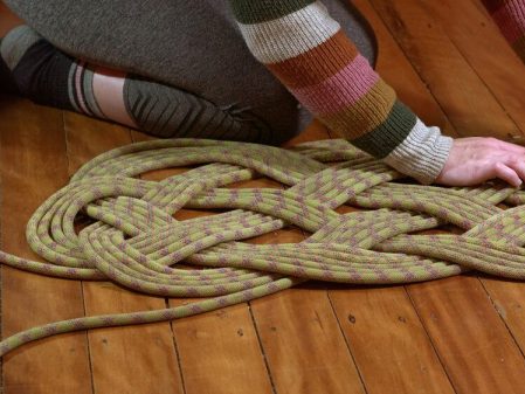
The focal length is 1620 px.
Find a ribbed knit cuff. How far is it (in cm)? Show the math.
Pixel: (421, 153)
Edge pixels: (398, 170), (449, 137)
Size in pixels = √((449 - 398)² + (170 - 137)²) = 61 px
Actual size ≈ 7.3 cm
Depth = focal length · actual size / size in pixels = 1620 · 7.3 / 61 = 193.9 cm
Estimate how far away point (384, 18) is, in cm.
244.3
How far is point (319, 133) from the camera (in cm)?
211.1
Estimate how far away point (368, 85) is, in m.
1.900
